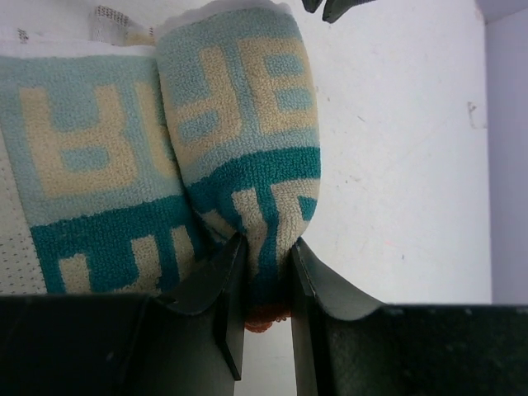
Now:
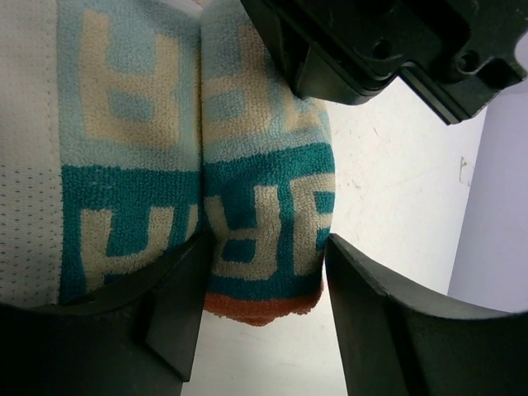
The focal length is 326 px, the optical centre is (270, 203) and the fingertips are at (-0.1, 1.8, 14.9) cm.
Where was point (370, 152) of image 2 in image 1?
[362, 141]
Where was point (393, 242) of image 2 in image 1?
[412, 217]
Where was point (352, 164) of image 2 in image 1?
[345, 161]
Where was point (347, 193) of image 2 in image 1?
[348, 190]
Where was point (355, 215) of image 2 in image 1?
[363, 207]
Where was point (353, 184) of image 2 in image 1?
[352, 179]
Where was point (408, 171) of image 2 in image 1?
[410, 141]
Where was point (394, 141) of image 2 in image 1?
[385, 119]
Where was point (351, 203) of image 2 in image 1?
[355, 197]
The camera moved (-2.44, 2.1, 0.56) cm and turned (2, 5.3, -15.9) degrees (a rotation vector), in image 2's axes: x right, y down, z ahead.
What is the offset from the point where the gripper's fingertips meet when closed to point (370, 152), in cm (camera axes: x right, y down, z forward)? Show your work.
Same point in image 1: (362, 141)
Lens distortion: small
Without the rotation = (362, 141) rotated by (-2, -5.3, 15.9) degrees = (342, 177)
Disparity in x = 342 − 370 = -28 px
Pixels from centre = 342 − 270 = 72 px
Depth = (focal length × move right − pixels from centre × move ahead) / disparity = (326 × (-2.44) − 72 × 0.56) / (-28) = (-795.44 − 40.32) / (-28) = -835.76 / (-28) = 29.8 cm
Right of the camera = (x − centre x) × depth / focal length = (370 − 270) × 29.8 / 326 = 9.1 cm
Down from the camera = (y − centre y) × depth / focal length = (152 − 203) × 29.8 / 326 = -4.7 cm
Offset = (right, down, depth) − fingertips = (9.1, -4.7, 29.8) − (-0.1, 1.8, 14.9) = (9.2, -6.5, 14.9) cm
Between the fingers? no
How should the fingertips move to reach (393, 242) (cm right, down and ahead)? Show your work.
Same point in image 1: (412, 217)
Lens distortion: small
Without the rotation = (412, 217) rotated by (-2, -5.3, 15.9) degrees = (368, 261)
Disparity in x = 368 − 393 = -25 px
Pixels from centre = 368 − 270 = 98 px
Depth = (focal length × move right − pixels from centre × move ahead) / disparity = (326 × (-2.44) − 98 × 0.56) / (-25) = (-795.44 − 54.88) / (-25) = -850.32 / (-25) = 34.0 cm
Right of the camera ≈ 12.9 cm
Down from the camera ≈ 4.2 cm
Offset = (right, down, depth) − fingertips = (12.9, 4.2, 34.0) − (-0.1, 1.8, 14.9) = (13.0, 2.4, 19.1) cm
Between the fingers? no
